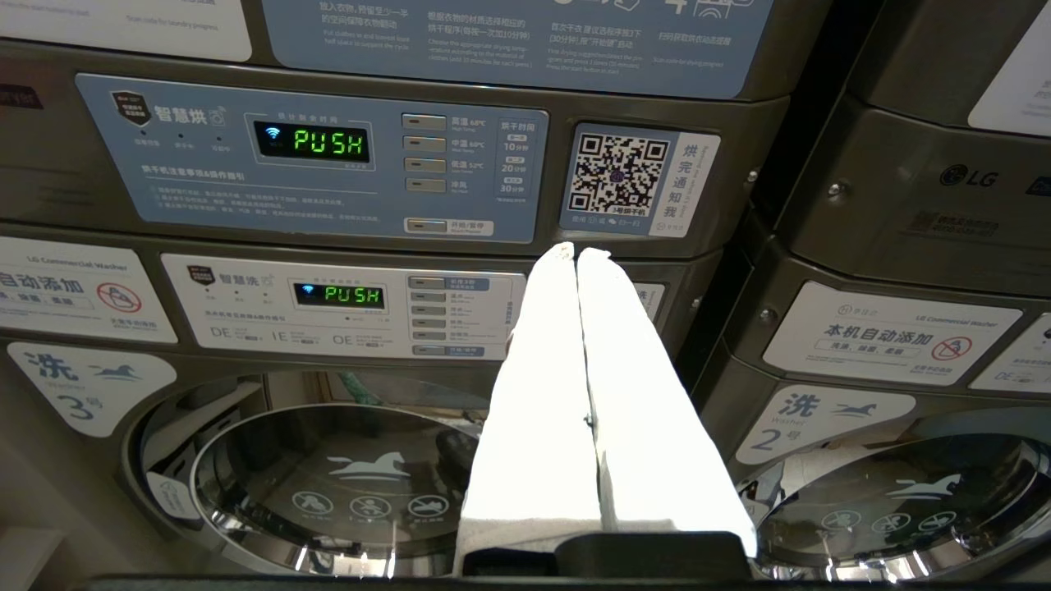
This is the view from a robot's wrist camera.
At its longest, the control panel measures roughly 28.0 cm.
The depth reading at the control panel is 35.2 cm.
